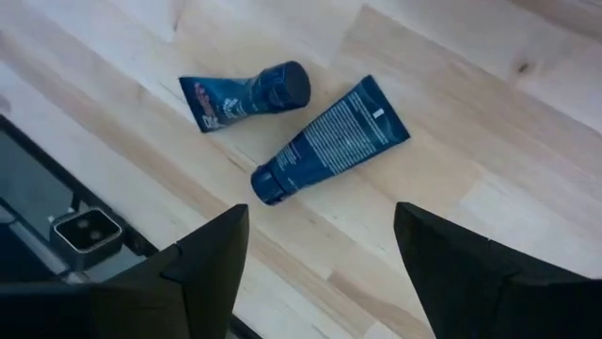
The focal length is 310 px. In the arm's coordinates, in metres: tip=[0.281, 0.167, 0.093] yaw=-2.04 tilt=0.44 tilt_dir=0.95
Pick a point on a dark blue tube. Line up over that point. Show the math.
Dark blue tube: pixel (358, 128)
Spot straight below the gripper: (383, 155)
Gap right in the picture ≈ -0.016 m
Gap up in the picture ≈ 0.018 m
Picture right, in the arm's axes = (cos(yaw), sin(yaw)) = (cos(-2.04), sin(-2.04)) = (-0.452, -0.892)
Picture up, in the arm's axes = (-sin(yaw), cos(yaw)) = (0.892, -0.452)
Move = gap right × picture right + gap up × picture up = -0.016 × (-0.452, -0.892) + 0.018 × (0.892, -0.452) = (0.023, 0.006) m
Target = tip + move = (0.281, 0.167) + (0.023, 0.006) = (0.304, 0.173) m
Length of the move = √(0.023² + 0.006²) = 0.024 m
Lined up before the move (within 0.02 m)? 0.024 ≥ 0.02, so no
